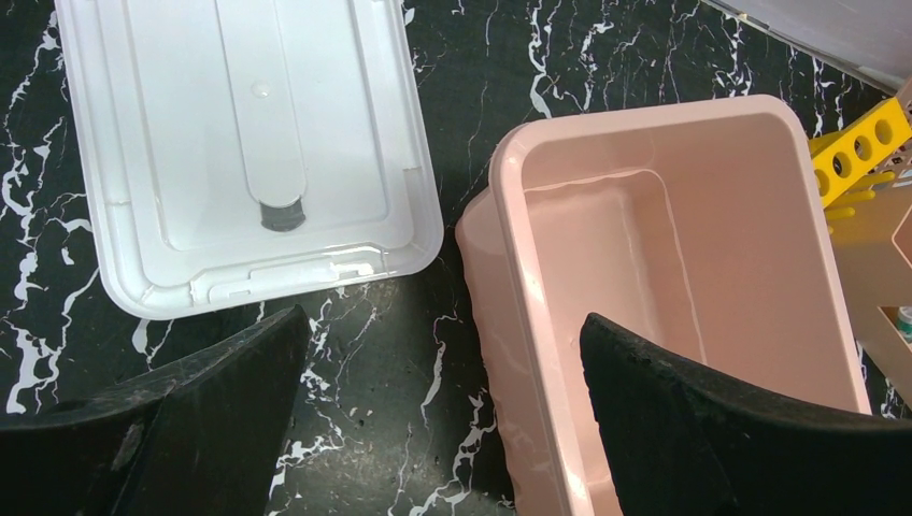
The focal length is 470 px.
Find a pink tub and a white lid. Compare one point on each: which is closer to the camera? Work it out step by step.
Pink tub: at (644, 220), depth ≈ 39.9 cm
White lid: at (248, 112), depth ≈ 32.1 cm
Compare the depths: 32.1 < 39.9
Closer to the camera: white lid
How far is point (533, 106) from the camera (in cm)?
39.5
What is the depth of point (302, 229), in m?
0.32
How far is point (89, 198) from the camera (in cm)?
27.8
